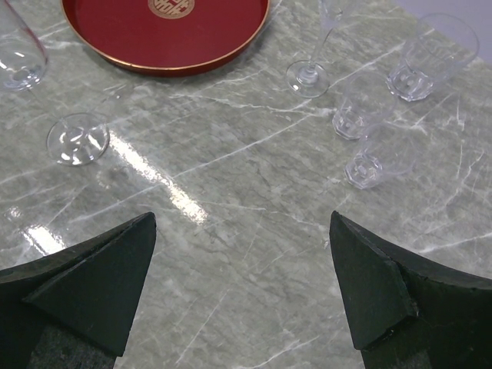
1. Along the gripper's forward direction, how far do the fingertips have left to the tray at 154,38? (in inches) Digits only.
14.2
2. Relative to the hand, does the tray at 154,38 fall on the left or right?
left
